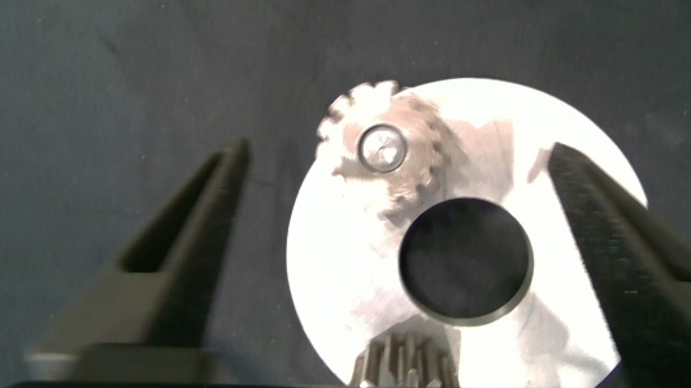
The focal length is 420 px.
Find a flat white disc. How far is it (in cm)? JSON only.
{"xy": [337, 282], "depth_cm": 16.4}
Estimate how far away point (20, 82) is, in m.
0.176
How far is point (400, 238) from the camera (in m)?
0.159
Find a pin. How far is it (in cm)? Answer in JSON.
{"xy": [381, 148], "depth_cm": 14.1}
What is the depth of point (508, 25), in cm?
15.7
